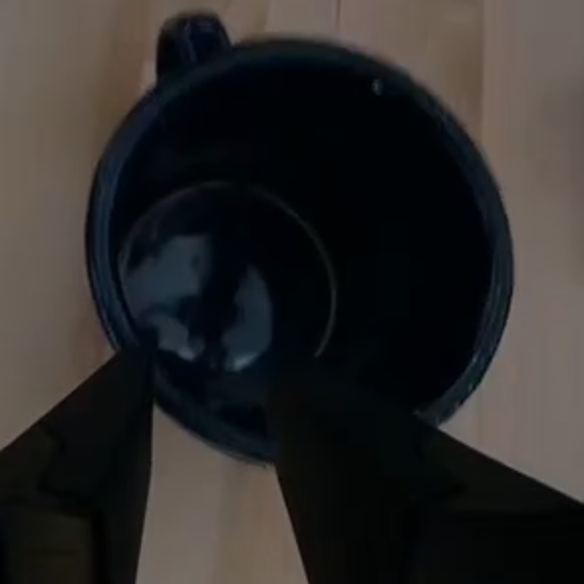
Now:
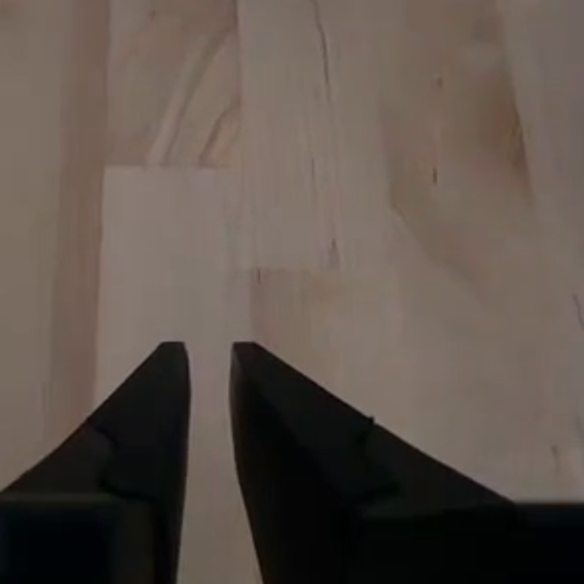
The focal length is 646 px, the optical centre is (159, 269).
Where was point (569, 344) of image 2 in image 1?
hidden
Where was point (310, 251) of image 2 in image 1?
hidden
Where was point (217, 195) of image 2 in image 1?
hidden
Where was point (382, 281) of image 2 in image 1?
hidden
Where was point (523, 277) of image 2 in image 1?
hidden
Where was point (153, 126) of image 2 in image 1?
hidden
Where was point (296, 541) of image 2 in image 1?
on the gripper
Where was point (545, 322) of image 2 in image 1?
hidden
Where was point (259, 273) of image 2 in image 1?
hidden
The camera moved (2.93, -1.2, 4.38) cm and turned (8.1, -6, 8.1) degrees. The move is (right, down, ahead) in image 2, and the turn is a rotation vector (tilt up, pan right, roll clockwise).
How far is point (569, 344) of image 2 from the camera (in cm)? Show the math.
Match in image 1: hidden, so can't triangulate
Estimated depth ≈ 18.7 cm
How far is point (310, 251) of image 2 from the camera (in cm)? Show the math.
Match in image 1: hidden, so can't triangulate
Estimated depth ≈ 19.8 cm
